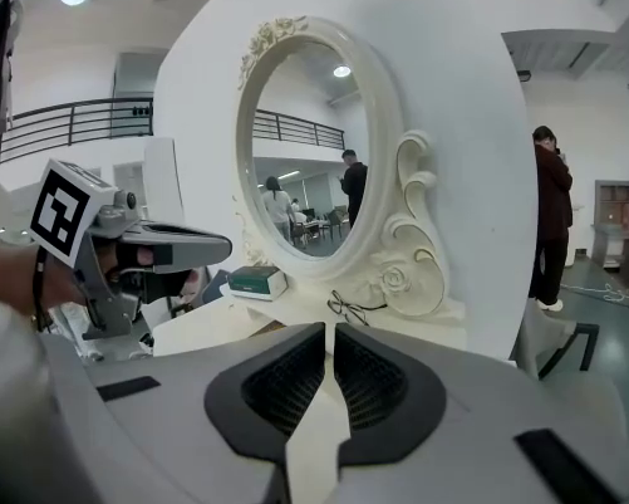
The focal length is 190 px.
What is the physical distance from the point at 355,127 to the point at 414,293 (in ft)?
1.059

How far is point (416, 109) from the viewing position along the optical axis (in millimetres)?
225

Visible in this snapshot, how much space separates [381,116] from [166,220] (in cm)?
178.9

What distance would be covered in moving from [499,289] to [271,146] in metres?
0.621

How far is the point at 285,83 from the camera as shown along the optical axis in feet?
1.214

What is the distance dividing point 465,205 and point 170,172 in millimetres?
1973

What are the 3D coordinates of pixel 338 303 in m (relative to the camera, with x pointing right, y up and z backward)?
(0.056, -0.124, -0.447)

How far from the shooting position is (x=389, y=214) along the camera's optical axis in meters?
0.295

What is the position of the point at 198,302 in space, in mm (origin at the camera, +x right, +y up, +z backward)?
(-796, -358, -1212)

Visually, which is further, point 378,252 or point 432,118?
point 378,252

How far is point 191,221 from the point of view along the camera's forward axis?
1360 mm

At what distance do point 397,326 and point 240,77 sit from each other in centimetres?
77.6

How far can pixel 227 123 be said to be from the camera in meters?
0.589

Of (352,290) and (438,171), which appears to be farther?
(352,290)

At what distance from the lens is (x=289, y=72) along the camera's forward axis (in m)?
0.349

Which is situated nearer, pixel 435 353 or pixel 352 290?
pixel 435 353

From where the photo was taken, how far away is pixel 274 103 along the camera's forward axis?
16.59 inches

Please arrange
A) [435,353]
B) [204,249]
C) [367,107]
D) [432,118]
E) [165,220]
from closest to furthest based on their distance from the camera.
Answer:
[435,353]
[204,249]
[432,118]
[367,107]
[165,220]

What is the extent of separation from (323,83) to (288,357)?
0.461 m

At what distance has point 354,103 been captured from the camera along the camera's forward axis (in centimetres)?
28.2

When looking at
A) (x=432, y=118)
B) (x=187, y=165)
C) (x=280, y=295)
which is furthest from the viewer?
(x=187, y=165)

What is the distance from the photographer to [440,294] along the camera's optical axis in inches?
10.83

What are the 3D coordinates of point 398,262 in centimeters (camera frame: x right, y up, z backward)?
(14.5, -2.0, -30.9)
